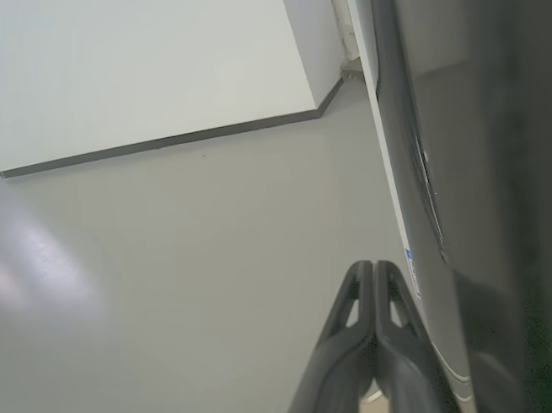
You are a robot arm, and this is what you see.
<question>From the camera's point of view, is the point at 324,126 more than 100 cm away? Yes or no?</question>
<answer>yes</answer>
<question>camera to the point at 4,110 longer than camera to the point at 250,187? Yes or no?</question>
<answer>yes</answer>
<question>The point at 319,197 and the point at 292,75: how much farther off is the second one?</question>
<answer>51 cm</answer>
